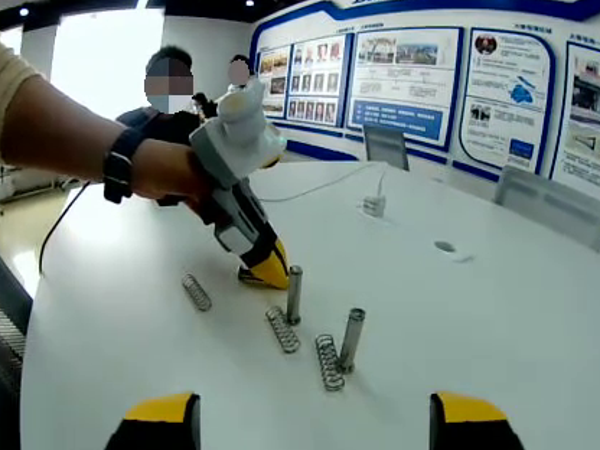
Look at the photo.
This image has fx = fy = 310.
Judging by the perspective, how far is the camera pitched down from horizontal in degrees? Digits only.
21
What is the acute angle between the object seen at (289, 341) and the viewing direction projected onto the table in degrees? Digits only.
25
